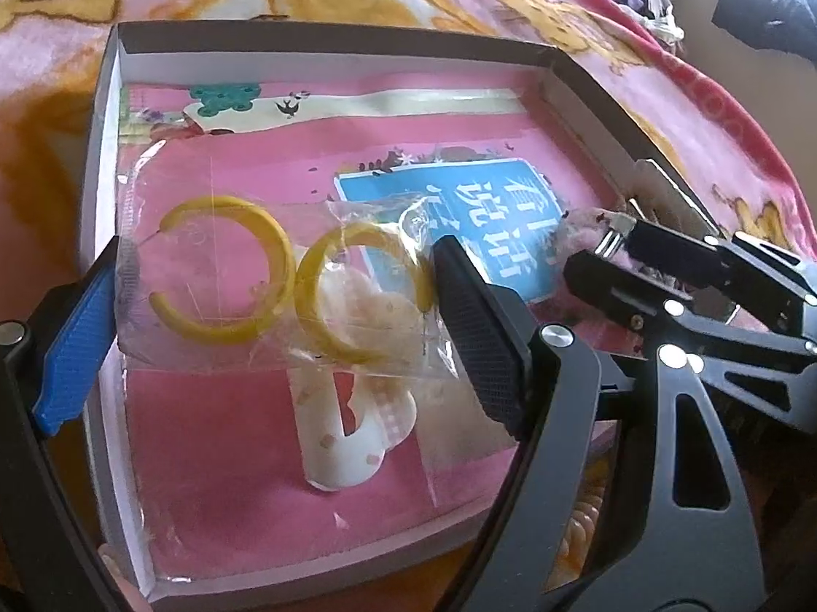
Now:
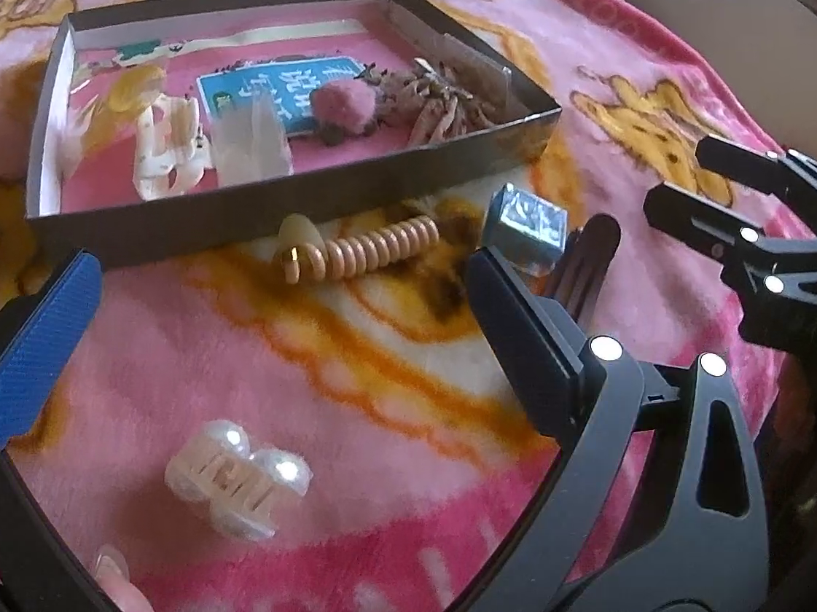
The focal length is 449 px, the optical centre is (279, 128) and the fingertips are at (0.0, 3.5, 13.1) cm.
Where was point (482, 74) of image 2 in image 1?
[681, 222]
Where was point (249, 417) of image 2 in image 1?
out of view
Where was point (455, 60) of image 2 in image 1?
[646, 192]
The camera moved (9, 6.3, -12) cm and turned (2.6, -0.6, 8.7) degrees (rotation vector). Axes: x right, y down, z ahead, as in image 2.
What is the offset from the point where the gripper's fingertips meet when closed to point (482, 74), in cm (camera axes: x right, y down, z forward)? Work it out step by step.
In image 1: (681, 222)
Lens distortion: too large to triangulate
Depth ≈ 28.1 cm
Right of the camera ≈ 13.7 cm
Down from the camera ≈ -3.7 cm
From the fingertips = (right, down, depth) - fingertips = (13.7, -3.7, 28.1) - (0.0, 3.5, 13.1) = (13.7, -7.2, 15.0) cm
Would the fingertips close on that exact spot? no
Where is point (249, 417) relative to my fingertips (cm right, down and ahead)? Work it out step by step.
In image 1: out of view, so can't triangulate
Depth ≈ 14.5 cm
Right of the camera ≈ -1.2 cm
Down from the camera ≈ 11.0 cm
From the fingertips = (right, down, depth) - fingertips = (-1.2, 11.0, 14.5) - (0.0, 3.5, 13.1) = (-1.2, 7.5, 1.4) cm
Would the fingertips close on that exact spot? no
